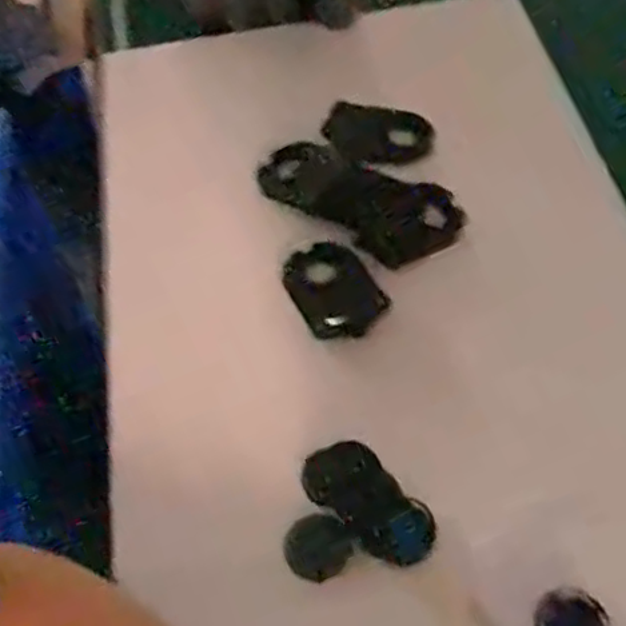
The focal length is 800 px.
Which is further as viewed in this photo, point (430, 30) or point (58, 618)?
point (430, 30)

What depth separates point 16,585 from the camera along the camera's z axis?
0.433m

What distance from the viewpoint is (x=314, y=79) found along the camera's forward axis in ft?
2.625

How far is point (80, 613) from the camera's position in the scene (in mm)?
429

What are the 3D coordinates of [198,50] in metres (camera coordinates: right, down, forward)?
(-0.108, -0.248, 0.759)

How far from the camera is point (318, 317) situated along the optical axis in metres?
0.552

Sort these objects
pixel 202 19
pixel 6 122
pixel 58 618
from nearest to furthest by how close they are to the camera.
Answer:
pixel 58 618, pixel 202 19, pixel 6 122

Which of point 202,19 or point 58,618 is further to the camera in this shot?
point 202,19

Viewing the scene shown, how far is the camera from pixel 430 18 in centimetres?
75.5

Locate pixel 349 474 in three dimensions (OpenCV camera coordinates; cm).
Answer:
(2.1, 9.6, 47.7)

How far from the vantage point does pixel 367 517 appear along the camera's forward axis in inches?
18.42

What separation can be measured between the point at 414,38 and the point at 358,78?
65 millimetres

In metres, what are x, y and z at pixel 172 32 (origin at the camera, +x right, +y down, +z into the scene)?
(-0.132, -0.263, 0.757)

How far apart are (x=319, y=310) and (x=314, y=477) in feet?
0.402

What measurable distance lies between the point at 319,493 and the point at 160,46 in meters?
0.467

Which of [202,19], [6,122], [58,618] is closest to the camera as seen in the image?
[58,618]

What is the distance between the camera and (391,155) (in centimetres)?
63.8

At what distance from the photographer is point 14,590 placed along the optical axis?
17.01 inches

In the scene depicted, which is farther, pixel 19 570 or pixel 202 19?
pixel 202 19

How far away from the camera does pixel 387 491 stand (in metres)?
0.470

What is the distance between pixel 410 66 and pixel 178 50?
223 mm

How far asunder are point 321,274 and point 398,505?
17.8cm

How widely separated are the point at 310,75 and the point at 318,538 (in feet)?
1.610
